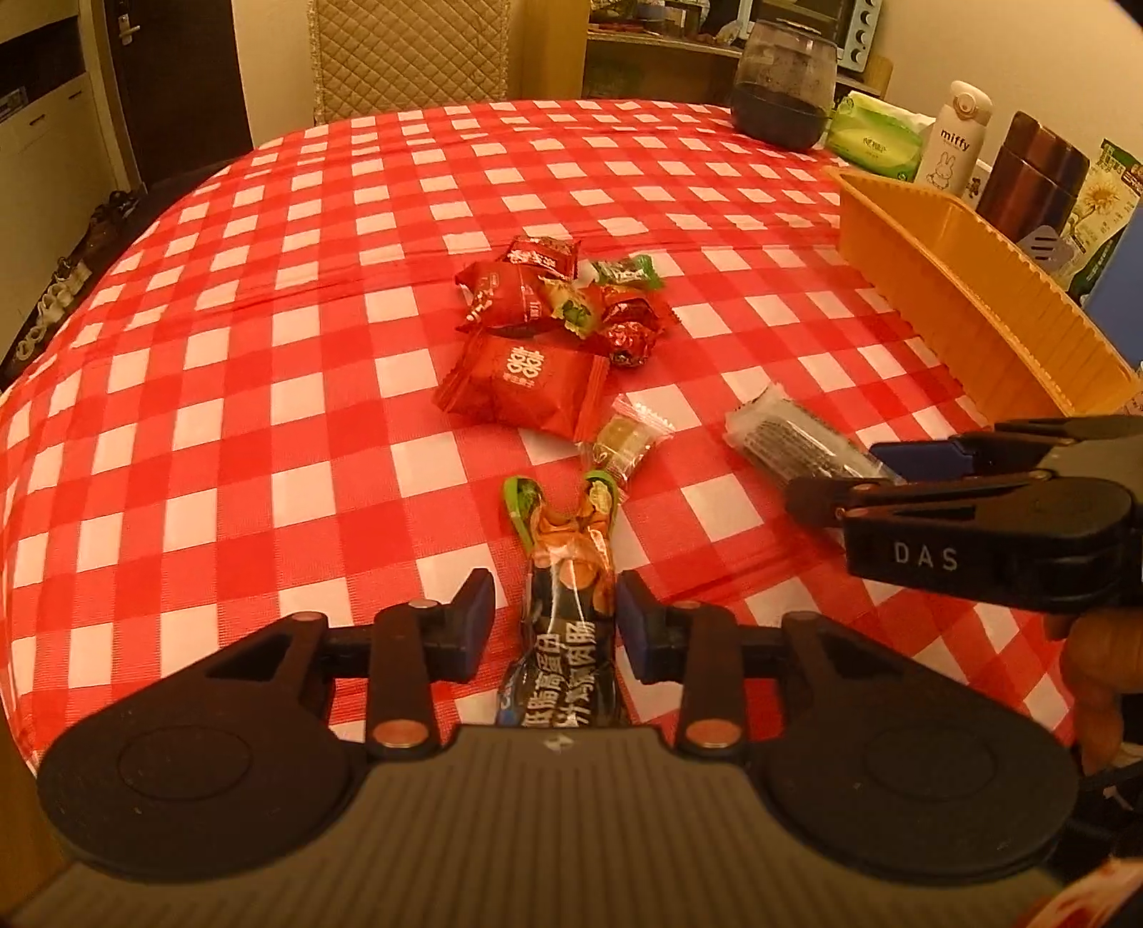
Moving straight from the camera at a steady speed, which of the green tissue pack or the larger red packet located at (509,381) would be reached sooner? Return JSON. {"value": "the larger red packet"}
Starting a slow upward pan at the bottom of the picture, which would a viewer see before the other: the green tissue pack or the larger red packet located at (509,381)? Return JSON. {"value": "the larger red packet"}
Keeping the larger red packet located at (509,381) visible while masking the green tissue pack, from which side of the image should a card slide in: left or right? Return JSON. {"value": "right"}
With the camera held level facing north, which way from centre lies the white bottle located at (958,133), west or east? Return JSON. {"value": "east"}
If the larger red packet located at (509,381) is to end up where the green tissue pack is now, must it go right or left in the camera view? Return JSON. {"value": "right"}
